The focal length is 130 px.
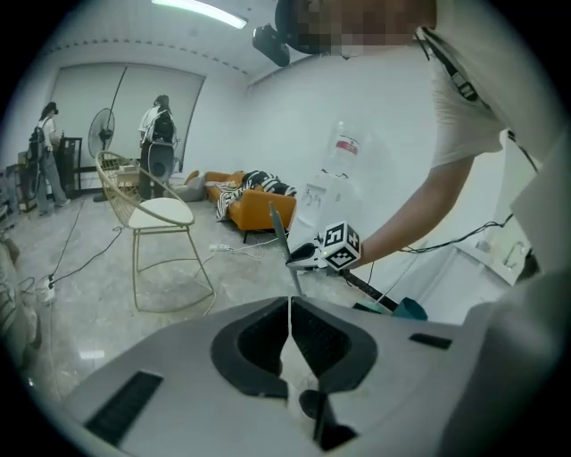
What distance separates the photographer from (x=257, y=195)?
126.4cm

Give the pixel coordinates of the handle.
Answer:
(279, 233)

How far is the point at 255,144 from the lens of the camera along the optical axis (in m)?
2.217

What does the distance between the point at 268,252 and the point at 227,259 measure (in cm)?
43.5

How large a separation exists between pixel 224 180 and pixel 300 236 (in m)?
2.054

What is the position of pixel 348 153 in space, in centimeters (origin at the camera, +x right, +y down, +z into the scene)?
(46.3, -57.2, 90.8)

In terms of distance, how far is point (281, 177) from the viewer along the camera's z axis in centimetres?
182.5

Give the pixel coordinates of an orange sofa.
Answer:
[245,201]

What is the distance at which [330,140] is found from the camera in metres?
0.975

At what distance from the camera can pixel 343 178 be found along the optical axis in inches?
39.46

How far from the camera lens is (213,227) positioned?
1.506 m

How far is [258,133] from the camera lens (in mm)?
2155

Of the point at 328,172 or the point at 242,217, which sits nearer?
the point at 328,172

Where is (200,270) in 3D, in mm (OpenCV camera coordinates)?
(-640, 318, 861)

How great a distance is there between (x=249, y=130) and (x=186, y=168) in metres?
1.577

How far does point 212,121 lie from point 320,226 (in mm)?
3191

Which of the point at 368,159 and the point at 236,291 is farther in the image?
the point at 368,159

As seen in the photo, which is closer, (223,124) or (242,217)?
(242,217)

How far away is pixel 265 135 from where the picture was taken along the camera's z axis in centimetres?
201.5
